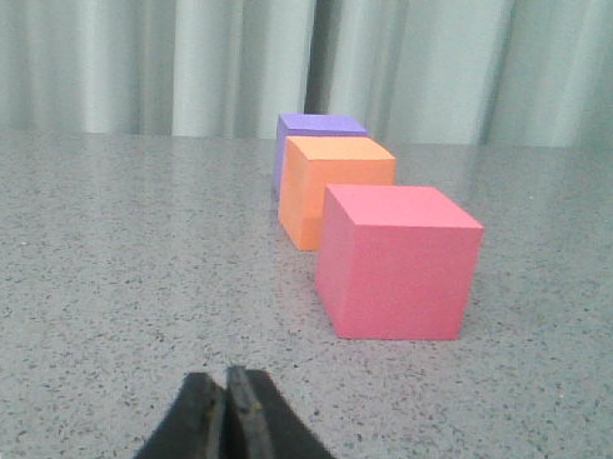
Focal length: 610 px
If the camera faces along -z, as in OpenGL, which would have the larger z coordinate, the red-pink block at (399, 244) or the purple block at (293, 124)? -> The red-pink block
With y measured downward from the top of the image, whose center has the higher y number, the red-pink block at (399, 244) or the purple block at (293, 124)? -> The red-pink block
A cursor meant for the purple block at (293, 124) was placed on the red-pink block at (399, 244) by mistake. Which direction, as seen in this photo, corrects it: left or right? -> Left
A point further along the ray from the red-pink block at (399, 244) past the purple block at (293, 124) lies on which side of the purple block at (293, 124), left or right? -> Left
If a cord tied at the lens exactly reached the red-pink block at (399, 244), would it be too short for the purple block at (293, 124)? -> Yes
